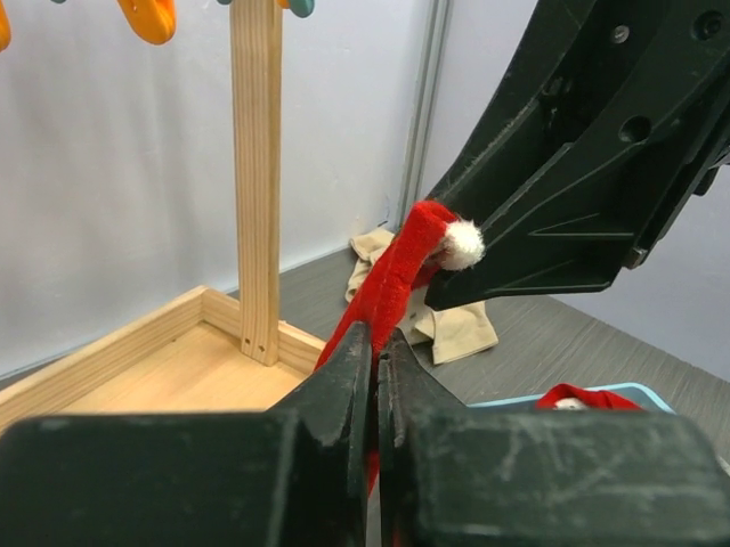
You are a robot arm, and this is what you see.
- the spot at pixel (341, 192) depth estimate: 34.0 inches
- direct distance the spot at pixel (690, 205)–the spot at pixel (264, 211): 22.8 inches
- more distant of the spot at pixel (354, 106) / the spot at pixel (690, 205): The spot at pixel (354, 106)
- distance camera to the spot at pixel (285, 406): 3.4 inches
